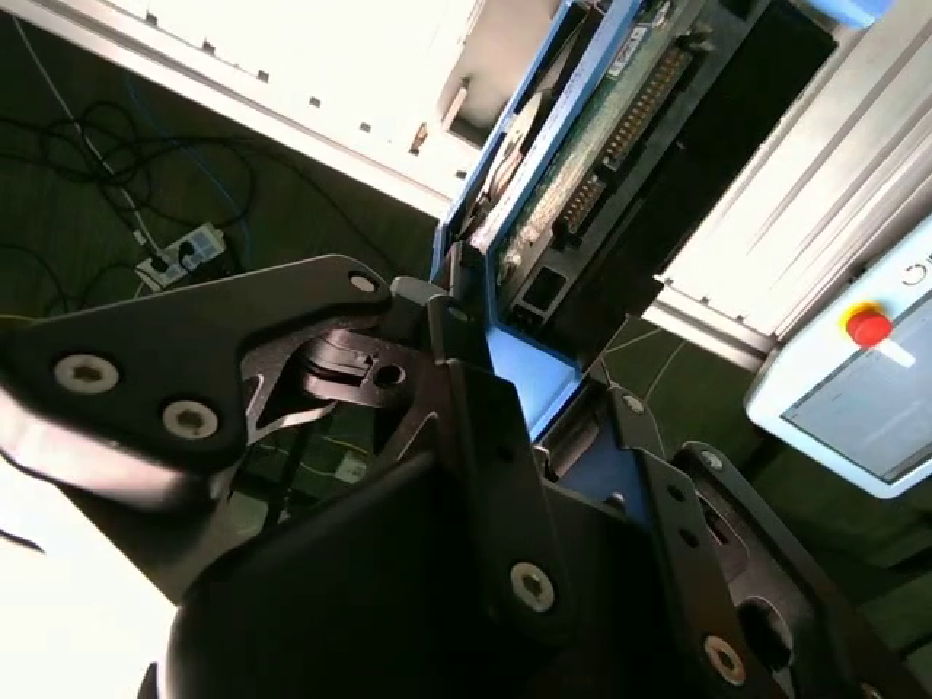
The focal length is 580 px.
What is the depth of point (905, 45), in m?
0.396
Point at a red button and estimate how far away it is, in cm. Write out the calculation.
Pixel: (868, 326)
Opposite edges: (855, 313), (882, 340)
Apparent span = sqrt((882 - 855)**2 + (340 - 313)**2) = 38 px
Physical span ~ 2.9 cm
Distance from the camera = focal length * physical span / apparent span = 580 * 2.9 / 38 = 44.3 cm
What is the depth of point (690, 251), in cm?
47.9
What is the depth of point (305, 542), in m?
0.065
